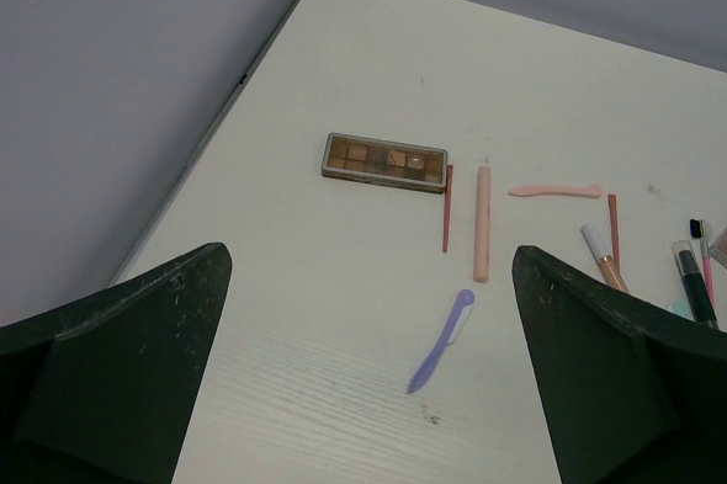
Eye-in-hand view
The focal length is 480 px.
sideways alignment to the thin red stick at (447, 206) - 63 mm to the right
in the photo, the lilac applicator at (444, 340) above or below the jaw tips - below
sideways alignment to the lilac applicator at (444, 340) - 52 mm to the right
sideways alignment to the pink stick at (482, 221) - 97 mm to the right
